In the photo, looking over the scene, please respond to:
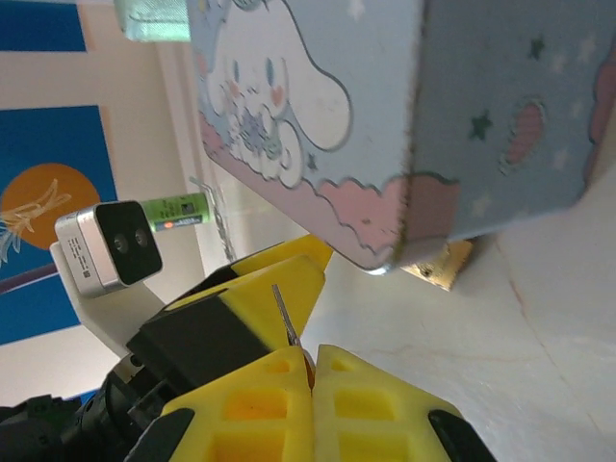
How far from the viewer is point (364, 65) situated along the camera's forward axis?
0.260 feet

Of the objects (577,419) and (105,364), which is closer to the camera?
(577,419)

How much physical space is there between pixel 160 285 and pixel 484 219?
0.74 meters

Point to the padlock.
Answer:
(438, 266)

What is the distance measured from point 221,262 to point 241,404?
0.53m

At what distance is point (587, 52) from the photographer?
0.09 m

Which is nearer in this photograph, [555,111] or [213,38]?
[555,111]

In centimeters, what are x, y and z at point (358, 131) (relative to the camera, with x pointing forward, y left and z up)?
(8.6, -1.2, 2.2)

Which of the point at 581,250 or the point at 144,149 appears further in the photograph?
the point at 144,149

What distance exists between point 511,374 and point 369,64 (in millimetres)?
134

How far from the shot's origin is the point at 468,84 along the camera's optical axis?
0.241 feet

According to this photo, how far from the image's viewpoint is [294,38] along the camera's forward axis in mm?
104

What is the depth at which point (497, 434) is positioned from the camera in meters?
0.16

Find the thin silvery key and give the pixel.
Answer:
(284, 315)

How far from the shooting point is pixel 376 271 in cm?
9.0

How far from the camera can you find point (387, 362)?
22.5 centimetres

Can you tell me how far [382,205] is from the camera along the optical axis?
8.3 centimetres

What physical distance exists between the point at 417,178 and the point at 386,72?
22mm

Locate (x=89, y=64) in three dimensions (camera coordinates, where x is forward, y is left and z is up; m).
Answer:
(0.745, 0.431, 0.328)
